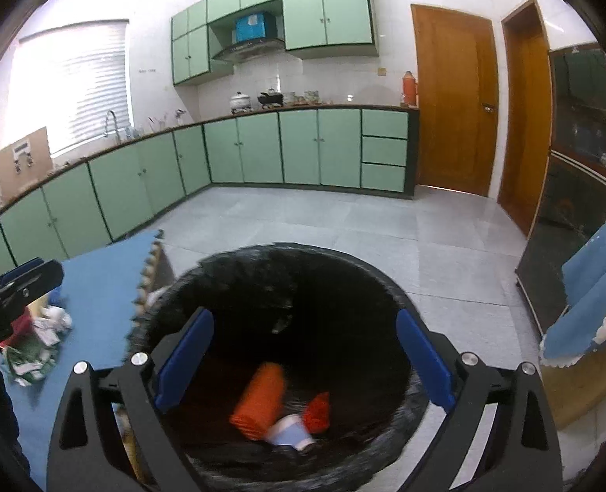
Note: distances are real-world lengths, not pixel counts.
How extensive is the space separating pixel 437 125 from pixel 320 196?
54.32 inches

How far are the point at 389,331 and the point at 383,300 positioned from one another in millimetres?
39

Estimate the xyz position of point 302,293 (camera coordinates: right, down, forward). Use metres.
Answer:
(-0.001, 0.073, 0.365)

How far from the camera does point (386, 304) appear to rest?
0.266 metres

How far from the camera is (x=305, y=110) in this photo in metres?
1.764

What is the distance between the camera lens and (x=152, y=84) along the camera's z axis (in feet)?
5.990

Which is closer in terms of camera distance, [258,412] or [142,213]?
[258,412]

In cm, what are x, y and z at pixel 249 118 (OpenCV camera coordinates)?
(-49.8, -118.7, 196.8)

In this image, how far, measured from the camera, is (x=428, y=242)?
4.216ft

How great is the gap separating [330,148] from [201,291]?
1.820 m

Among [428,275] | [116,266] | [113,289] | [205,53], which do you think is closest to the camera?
[113,289]

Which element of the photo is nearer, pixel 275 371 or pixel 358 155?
pixel 275 371

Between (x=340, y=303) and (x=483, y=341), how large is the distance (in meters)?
0.775

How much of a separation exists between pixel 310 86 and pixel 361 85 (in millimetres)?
519

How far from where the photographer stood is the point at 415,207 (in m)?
1.709

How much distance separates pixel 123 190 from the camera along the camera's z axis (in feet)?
4.916

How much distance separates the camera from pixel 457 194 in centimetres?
195.5

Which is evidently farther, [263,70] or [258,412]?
[263,70]

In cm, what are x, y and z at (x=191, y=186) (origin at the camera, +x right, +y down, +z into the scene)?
(-115.4, -61.4, 222.9)

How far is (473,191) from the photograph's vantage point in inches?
78.05

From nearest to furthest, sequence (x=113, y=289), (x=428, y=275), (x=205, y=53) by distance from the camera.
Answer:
(x=113, y=289) < (x=428, y=275) < (x=205, y=53)

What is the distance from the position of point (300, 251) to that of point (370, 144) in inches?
66.57

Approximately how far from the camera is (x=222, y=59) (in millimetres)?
1889
